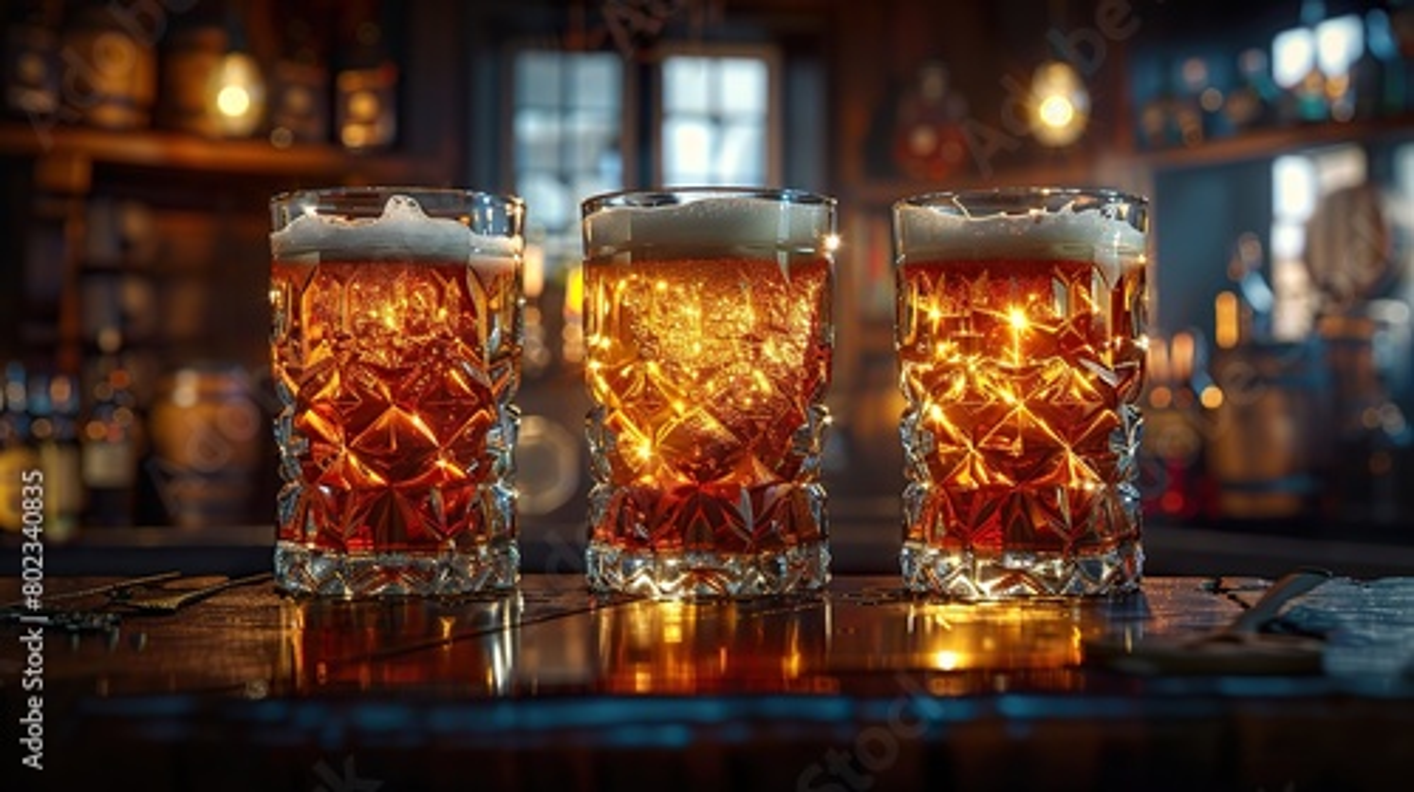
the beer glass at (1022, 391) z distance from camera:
88.4 cm
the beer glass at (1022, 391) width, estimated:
8.2 cm
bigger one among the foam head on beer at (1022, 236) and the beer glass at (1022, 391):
The beer glass
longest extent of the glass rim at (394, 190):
8.6 cm
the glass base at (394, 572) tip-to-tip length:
8.3 cm
